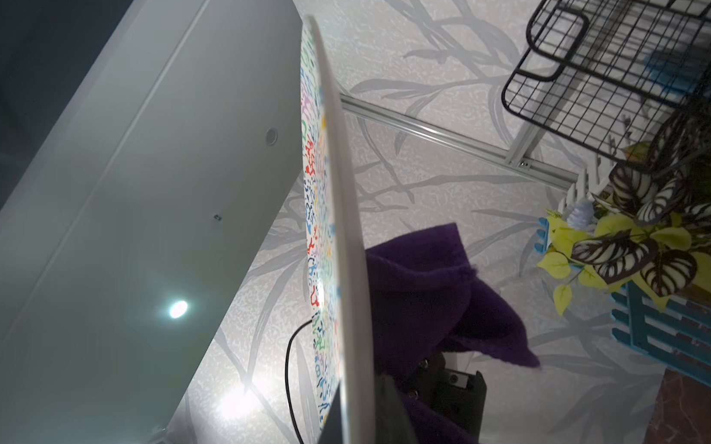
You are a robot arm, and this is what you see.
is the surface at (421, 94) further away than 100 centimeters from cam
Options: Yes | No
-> No
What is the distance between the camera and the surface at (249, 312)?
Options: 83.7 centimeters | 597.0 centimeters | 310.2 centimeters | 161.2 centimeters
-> 83.7 centimeters
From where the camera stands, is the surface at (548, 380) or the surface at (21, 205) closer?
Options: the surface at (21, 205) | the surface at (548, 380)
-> the surface at (548, 380)
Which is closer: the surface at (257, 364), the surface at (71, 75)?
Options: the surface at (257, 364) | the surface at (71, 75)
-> the surface at (257, 364)
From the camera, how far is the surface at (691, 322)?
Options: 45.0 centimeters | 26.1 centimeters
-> 45.0 centimeters
